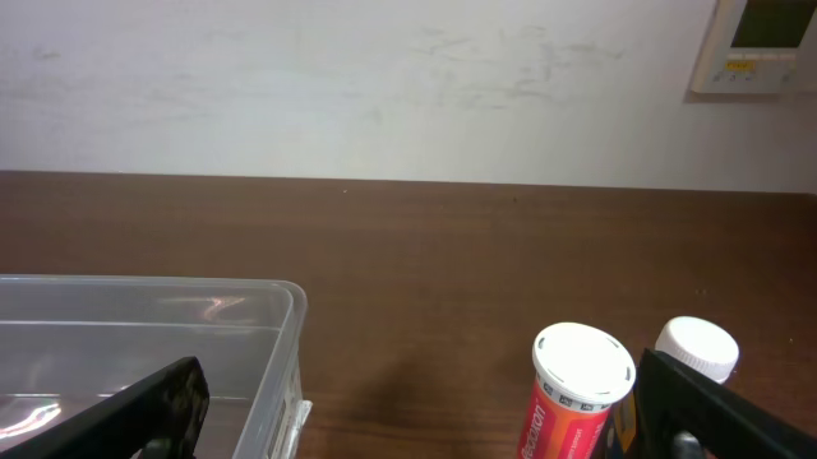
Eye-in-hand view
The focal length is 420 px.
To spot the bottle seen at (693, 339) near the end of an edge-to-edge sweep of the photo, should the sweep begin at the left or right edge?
Left.
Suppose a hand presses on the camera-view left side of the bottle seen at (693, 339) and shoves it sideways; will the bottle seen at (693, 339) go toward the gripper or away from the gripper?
Away from the gripper.
